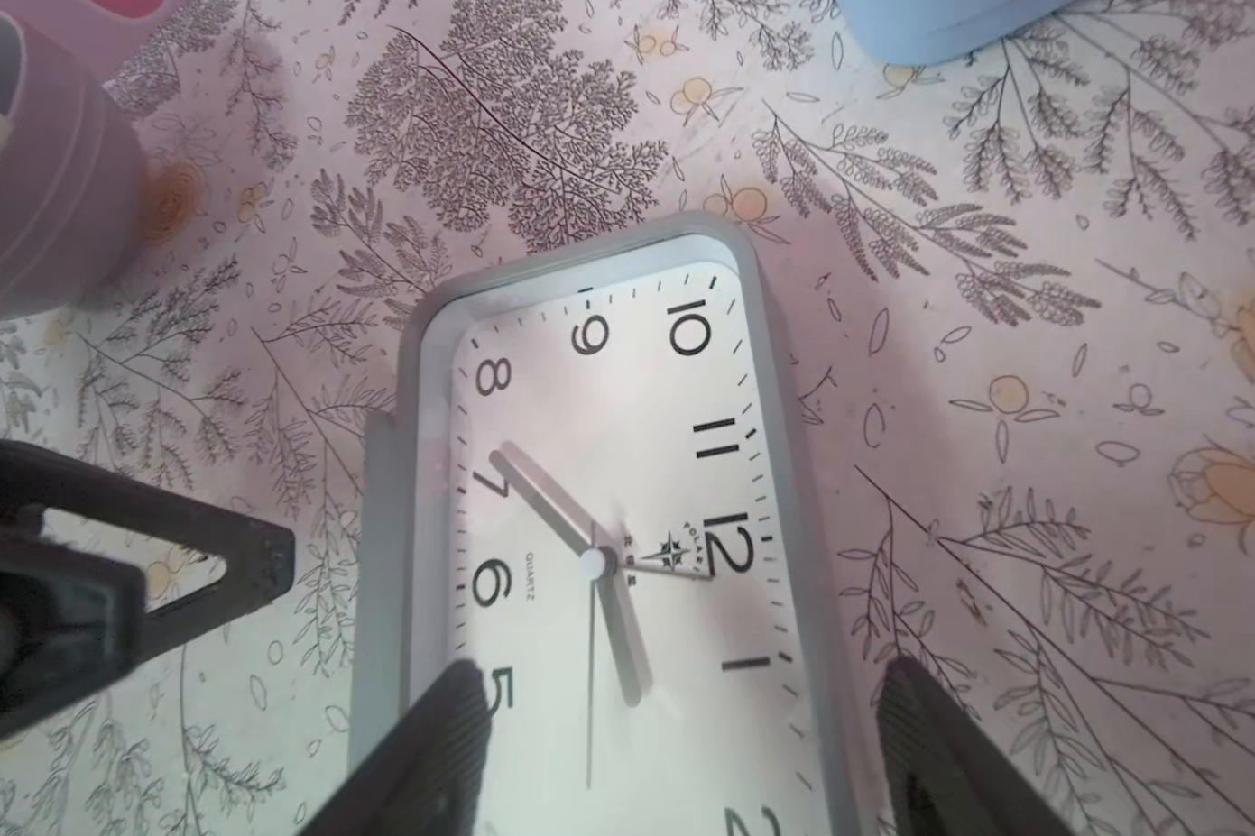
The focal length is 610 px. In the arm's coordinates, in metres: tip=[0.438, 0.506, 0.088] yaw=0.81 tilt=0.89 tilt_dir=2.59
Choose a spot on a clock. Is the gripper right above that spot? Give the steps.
Clock: pixel (595, 548)
Going straight down, the gripper lands at: (737, 680)
Gap right in the image ≈ -0.033 m
Gap up in the image ≈ 0.026 m
Image right, in the arm's axes = (cos(yaw), sin(yaw)) = (cos(0.81), sin(0.81)) = (0.689, 0.724)
Image up, in the arm's axes = (-sin(yaw), cos(yaw)) = (-0.724, 0.689)
Move = gap right * image right + gap up * image up = -0.033 * (0.689, 0.724) + 0.026 * (-0.724, 0.689) = (-0.042, -0.006) m
New position = tip + move = (0.438, 0.506) + (-0.042, -0.006) = (0.396, 0.500) m
Distance to move = sqrt((-0.042)^2 + (-0.006)^2) = 0.042 m
Lined up (within 0.02 m)? 0.042 >= 0.02, so no
